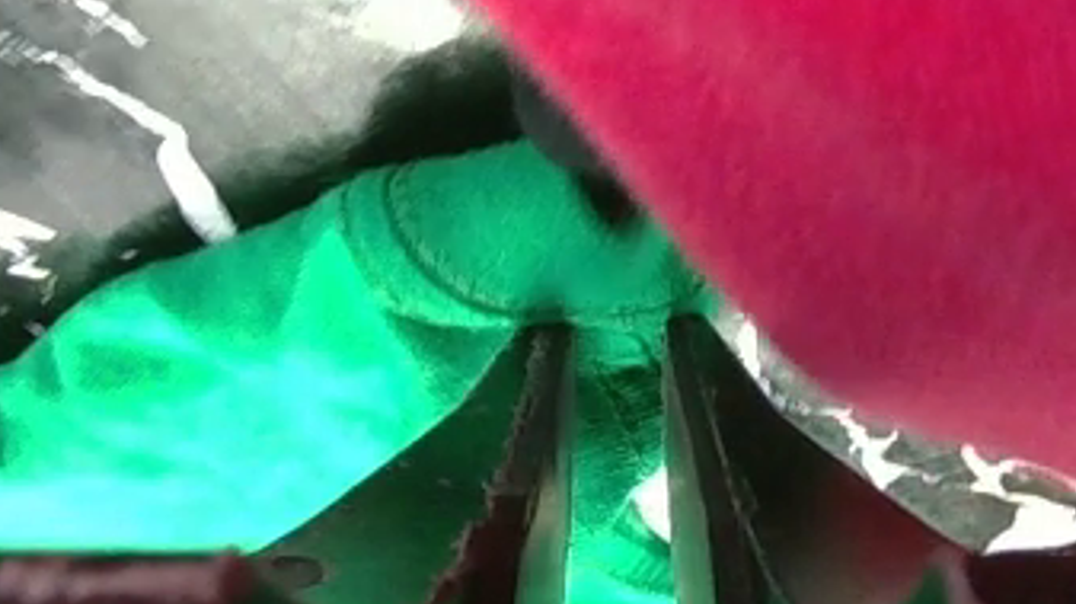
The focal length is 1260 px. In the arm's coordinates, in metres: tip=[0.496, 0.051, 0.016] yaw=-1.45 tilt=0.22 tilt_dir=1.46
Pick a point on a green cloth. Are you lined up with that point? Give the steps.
Green cloth: pixel (221, 391)
Where the gripper would land: (614, 336)
Offset right in the picture ≈ -0.051 m
Offset up in the picture ≈ -0.017 m
Picture right, in the arm's axes = (cos(yaw), sin(yaw)) = (cos(-1.45), sin(-1.45)) = (0.121, -0.993)
Picture up, in the arm's axes = (-sin(yaw), cos(yaw)) = (0.993, 0.121)
Move = offset right * picture right + offset up * picture up = -0.051 * (0.121, -0.993) + (-0.017) * (0.993, 0.121) = (-0.023, 0.049) m
New position = tip + move = (0.496, 0.051) + (-0.023, 0.049) = (0.473, 0.100) m
Length of the move = sqrt((-0.023)^2 + 0.049^2) = 0.054 m
Lined up (within 0.02 m)? 0.054 >= 0.02, so no
